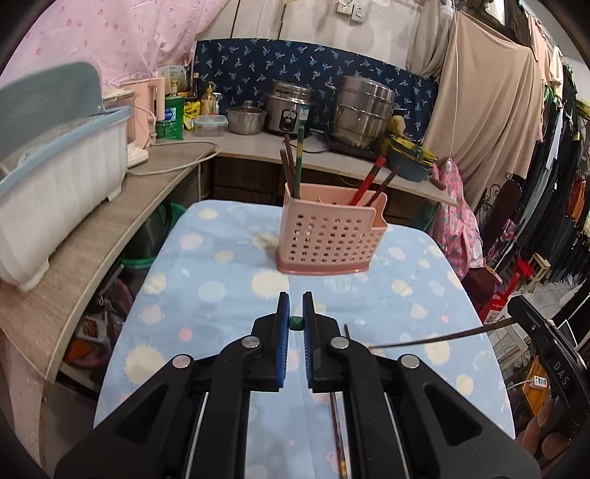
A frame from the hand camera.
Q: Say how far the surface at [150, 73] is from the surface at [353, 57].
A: 1032 millimetres
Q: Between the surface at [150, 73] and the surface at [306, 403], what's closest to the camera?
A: the surface at [306, 403]
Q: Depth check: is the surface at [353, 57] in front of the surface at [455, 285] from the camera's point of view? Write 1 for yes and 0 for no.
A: 0
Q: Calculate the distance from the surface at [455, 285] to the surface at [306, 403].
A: 445 millimetres
